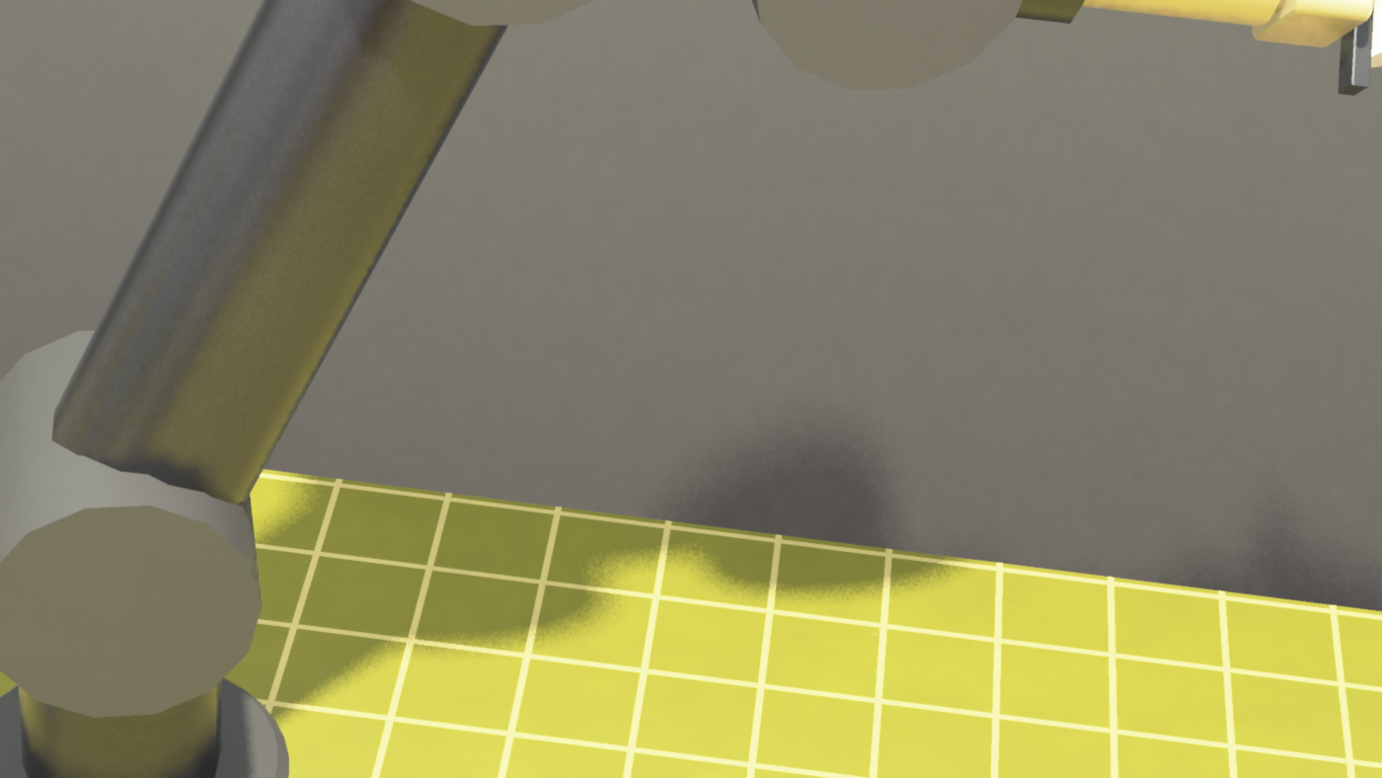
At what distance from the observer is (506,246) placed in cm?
145.2

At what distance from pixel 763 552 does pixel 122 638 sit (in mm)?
346

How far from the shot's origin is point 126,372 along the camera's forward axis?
0.990 m

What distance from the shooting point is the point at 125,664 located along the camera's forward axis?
1.025 meters

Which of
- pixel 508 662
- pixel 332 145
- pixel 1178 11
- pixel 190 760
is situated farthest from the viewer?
pixel 508 662

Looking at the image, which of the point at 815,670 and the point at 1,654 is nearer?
the point at 1,654

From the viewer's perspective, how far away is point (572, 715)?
1202 millimetres

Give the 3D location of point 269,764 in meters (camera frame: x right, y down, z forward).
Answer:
(-0.147, 0.131, 1.115)

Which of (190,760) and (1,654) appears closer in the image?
(1,654)

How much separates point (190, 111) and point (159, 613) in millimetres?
460

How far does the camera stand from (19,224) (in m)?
1.471

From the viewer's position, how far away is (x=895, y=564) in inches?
50.89

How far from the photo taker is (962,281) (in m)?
1.440

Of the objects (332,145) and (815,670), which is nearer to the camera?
(332,145)

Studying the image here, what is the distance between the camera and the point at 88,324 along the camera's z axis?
150.0 centimetres

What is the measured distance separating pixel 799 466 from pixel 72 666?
21.65 inches

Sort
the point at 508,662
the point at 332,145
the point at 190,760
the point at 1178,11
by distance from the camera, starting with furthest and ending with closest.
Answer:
the point at 508,662, the point at 190,760, the point at 1178,11, the point at 332,145

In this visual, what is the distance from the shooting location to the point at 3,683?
3.899 feet

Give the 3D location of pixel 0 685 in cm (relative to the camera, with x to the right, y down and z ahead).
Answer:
(-25.7, 11.1, 118.7)

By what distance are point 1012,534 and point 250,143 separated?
65.4 cm

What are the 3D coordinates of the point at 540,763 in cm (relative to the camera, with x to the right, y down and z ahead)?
(-5.6, 13.9, 117.8)

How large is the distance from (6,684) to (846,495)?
468 mm

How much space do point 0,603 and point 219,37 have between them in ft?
1.508
